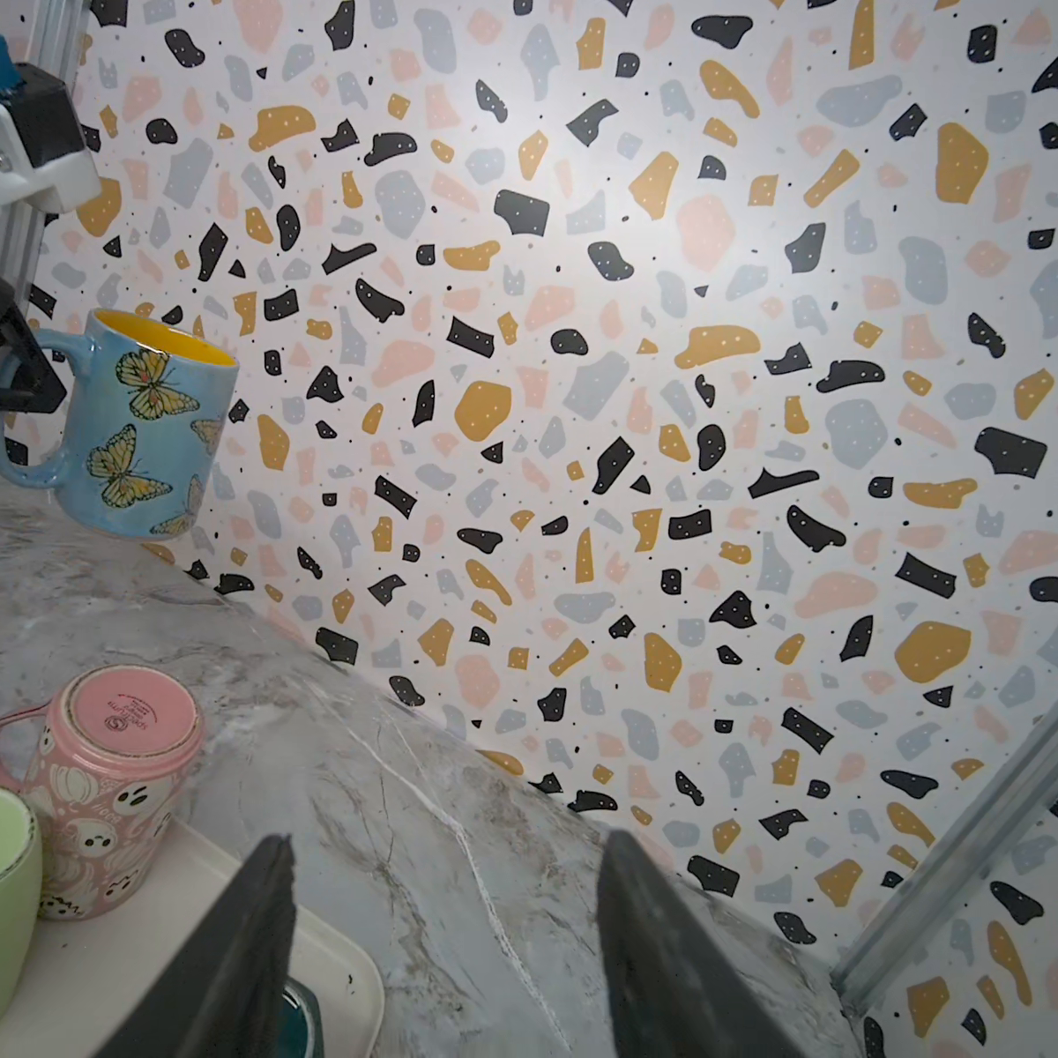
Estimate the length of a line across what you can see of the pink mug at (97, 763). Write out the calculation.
True size ≈ 12.3 cm
Opposite edges: (63, 687), (145, 871)
Size in pixels = √((145 − 63)² + (871 − 687)²) = 201 px
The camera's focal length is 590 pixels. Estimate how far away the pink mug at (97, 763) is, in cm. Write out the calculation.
Distance = focal length × true size ÷ size in pixels = 590 × 12.3 ÷ 201 = 36.1 cm
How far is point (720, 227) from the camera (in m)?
0.570
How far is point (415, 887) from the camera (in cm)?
49.1
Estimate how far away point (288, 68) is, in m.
0.621
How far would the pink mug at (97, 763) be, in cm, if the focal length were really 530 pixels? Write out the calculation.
Distance = focal length × true size ÷ size in pixels = 530 × 12.3 ÷ 201 = 32.4 cm
